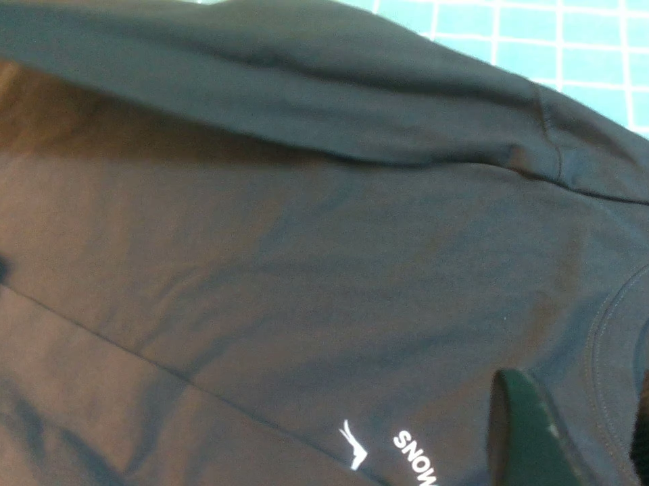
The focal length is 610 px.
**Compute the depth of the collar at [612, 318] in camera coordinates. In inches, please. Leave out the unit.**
13.6

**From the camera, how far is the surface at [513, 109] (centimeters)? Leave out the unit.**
42.9

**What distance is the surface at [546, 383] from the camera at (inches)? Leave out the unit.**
13.0

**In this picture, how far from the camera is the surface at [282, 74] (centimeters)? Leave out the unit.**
46.5

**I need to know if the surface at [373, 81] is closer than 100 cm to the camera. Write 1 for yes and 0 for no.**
1

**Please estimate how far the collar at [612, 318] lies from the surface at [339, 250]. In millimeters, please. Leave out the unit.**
167

